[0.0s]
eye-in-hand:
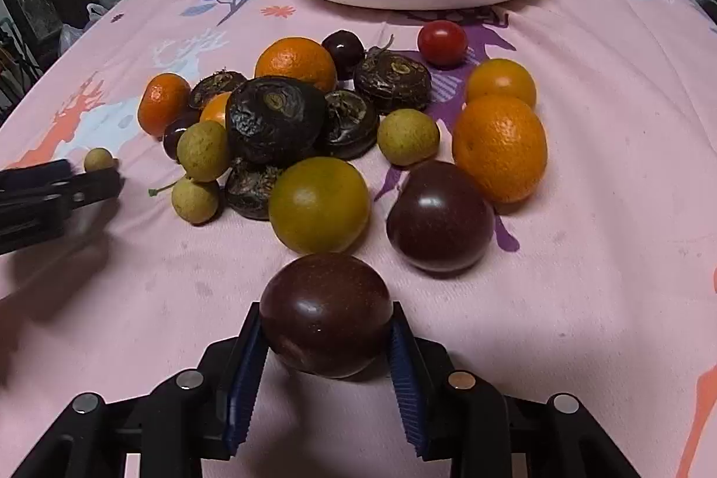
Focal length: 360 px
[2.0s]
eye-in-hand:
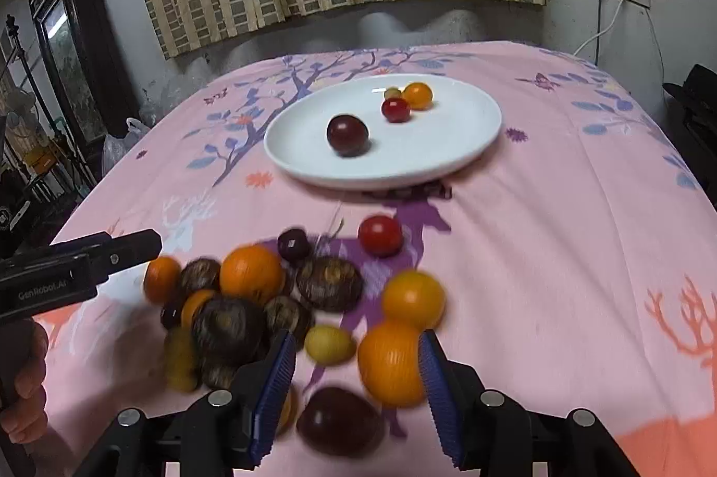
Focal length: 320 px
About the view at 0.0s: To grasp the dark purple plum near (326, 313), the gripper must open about 0.038 m.
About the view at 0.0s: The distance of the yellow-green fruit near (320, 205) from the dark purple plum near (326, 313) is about 0.044 m.
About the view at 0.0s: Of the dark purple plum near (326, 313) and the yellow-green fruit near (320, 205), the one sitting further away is the yellow-green fruit.
